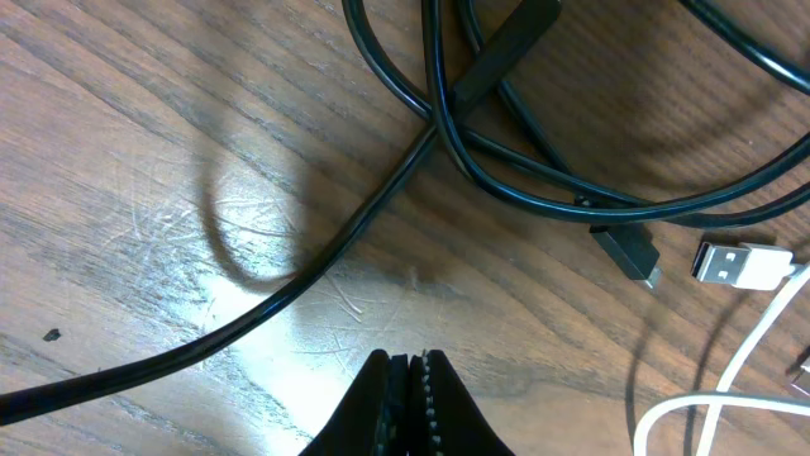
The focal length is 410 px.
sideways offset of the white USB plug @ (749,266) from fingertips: 10.5 centimetres to the right.
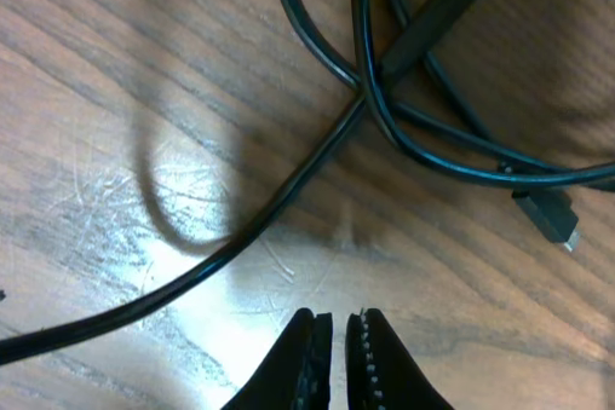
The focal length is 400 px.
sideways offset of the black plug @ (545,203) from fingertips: 6.3 centimetres to the right.
